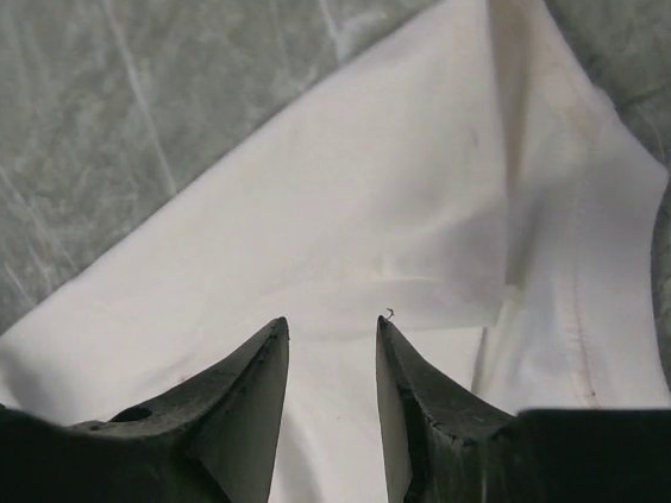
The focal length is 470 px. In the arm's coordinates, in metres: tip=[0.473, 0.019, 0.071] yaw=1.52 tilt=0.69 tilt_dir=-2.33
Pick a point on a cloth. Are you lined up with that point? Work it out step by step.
Cloth: at (455, 184)
Spot straight below the gripper: (399, 275)
Gap right in the image: about 0.018 m
Gap up in the image: about 0.038 m
Image right, in the arm's axes = (cos(yaw), sin(yaw)) = (cos(1.52), sin(1.52)) = (0.051, 0.999)
Image up, in the arm's axes = (-sin(yaw), cos(yaw)) = (-0.999, 0.051)
Move = gap right * image right + gap up * image up = 0.018 * (0.051, 0.999) + 0.038 * (-0.999, 0.051) = (-0.037, 0.020) m
Target = tip + move = (0.473, 0.019) + (-0.037, 0.020) = (0.436, 0.039) m
Distance to move = sqrt((-0.037)^2 + 0.020^2) = 0.042 m
Lined up (within 0.02 m)? 0.042 >= 0.02, so no
